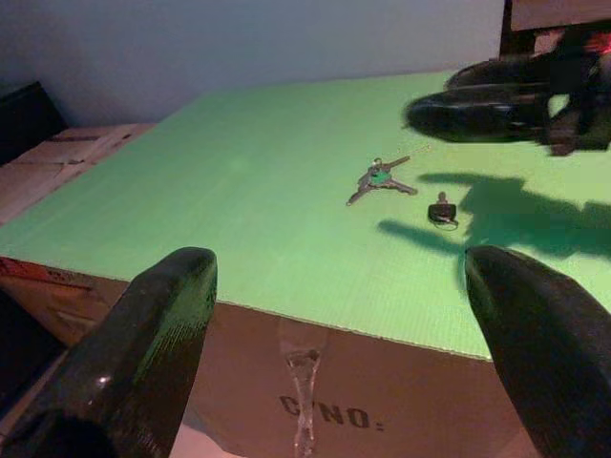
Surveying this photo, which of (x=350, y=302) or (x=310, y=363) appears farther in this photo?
(x=310, y=363)

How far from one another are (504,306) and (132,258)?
318 millimetres

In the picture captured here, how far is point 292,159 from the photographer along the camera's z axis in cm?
42.0

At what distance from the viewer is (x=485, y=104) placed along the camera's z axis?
0.638ft

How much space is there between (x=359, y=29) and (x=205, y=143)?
27.7 centimetres

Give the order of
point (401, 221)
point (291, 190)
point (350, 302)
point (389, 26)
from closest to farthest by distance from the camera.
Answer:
point (350, 302)
point (401, 221)
point (291, 190)
point (389, 26)

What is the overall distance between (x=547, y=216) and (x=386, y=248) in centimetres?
11.6

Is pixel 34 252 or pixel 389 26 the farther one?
pixel 389 26

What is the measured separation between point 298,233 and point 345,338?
10.1cm

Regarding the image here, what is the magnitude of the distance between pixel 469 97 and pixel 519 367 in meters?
0.165

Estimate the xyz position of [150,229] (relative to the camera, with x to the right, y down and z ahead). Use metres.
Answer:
(-0.151, 0.000, 0.364)

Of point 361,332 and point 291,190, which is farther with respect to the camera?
point 291,190

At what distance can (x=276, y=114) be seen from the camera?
0.545 meters

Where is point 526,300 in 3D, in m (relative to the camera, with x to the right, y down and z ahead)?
(0.042, 0.014, 0.075)

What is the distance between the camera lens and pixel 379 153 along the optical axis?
39.3 centimetres

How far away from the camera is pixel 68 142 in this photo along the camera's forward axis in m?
0.792

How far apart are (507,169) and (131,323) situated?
1.096 ft

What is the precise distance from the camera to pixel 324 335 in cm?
25.0

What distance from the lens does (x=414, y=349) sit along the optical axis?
22.2 centimetres

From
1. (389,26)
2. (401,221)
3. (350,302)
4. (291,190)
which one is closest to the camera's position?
(350,302)

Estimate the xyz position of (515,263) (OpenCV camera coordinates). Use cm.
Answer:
(4.4, 0.7, 8.3)

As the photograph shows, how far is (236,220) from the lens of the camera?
1.137 ft

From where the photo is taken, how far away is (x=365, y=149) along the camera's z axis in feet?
1.333
